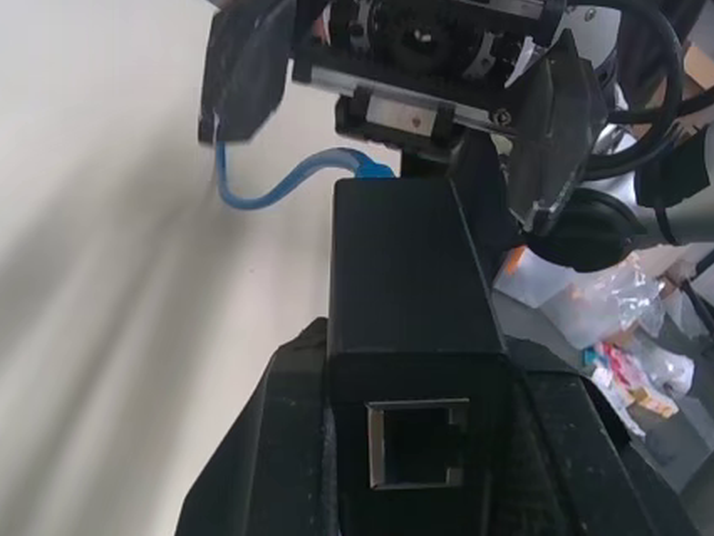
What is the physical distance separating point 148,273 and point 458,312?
23.7 centimetres

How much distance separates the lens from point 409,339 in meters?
0.076

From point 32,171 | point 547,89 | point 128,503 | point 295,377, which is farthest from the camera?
point 32,171

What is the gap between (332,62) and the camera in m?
0.185

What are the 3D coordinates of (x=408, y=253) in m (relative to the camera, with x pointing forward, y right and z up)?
(0.096, 0.007, 0.002)

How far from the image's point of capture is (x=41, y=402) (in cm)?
21.7

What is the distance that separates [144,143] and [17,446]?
0.674 ft

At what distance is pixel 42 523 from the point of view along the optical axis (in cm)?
19.1

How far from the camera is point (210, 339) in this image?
29.0 centimetres

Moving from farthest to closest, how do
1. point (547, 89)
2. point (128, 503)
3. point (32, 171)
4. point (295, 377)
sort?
point (32, 171), point (128, 503), point (547, 89), point (295, 377)

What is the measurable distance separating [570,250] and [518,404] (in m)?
0.306

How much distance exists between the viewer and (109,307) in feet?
0.871

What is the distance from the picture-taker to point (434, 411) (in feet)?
0.250

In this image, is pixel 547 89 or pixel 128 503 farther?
pixel 128 503

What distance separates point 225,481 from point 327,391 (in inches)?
0.63

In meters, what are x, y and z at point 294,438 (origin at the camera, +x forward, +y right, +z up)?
(0.066, -0.006, -0.017)

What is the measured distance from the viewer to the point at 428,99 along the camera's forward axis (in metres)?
0.179

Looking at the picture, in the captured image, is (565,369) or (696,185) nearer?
(565,369)

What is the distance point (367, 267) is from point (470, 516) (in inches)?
1.40

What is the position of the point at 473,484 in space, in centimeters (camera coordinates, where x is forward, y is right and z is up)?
(7.9, 1.4, -2.6)

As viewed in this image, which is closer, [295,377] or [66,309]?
[295,377]

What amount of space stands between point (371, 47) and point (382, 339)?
0.395ft

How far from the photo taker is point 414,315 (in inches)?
3.18
